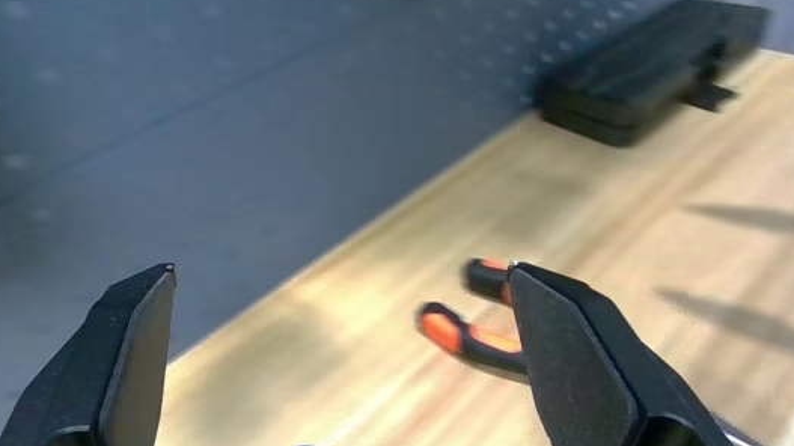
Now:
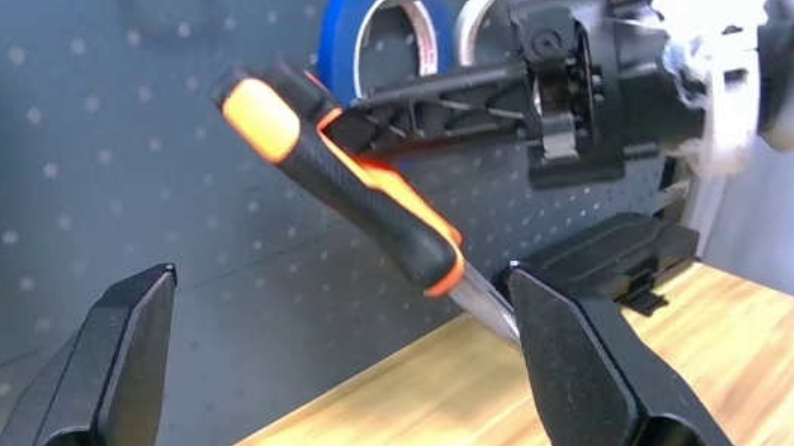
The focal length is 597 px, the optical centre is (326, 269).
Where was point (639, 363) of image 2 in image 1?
on the gripper
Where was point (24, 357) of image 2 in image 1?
[2, 202]
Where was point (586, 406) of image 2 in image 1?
on the gripper
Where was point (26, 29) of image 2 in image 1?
out of view
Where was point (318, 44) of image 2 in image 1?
out of view
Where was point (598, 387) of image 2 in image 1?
on the gripper
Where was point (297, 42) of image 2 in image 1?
out of view
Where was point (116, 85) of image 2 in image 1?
out of view
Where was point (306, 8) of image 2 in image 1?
out of view
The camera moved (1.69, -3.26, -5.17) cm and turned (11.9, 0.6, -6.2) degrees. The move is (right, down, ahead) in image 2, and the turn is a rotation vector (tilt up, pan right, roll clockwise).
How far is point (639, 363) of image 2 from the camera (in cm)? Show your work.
Same point in image 1: it moves with the camera, so can't triangulate
Depth by eye ≈ 8.8 cm
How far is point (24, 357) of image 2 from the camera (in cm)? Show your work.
Same point in image 1: (2, 202)
Lens distortion: small
With the camera's turn undone = (2, 202) rotated by (-11.9, -0.6, 6.2) degrees = (-1, 291)
Parallax in y = 291 − 357 = -66 px
Pixels from centre = 291 − 269 = 22 px
Depth = (focal length × move down − pixels from centre × move ahead) ÷ parallax = (597 × (-3.26) − 22 × (-5.17)) ÷ (-66) = (-1946.22 − (-113.74)) ÷ (-66) = -1832.48 ÷ (-66) = 27.8 cm
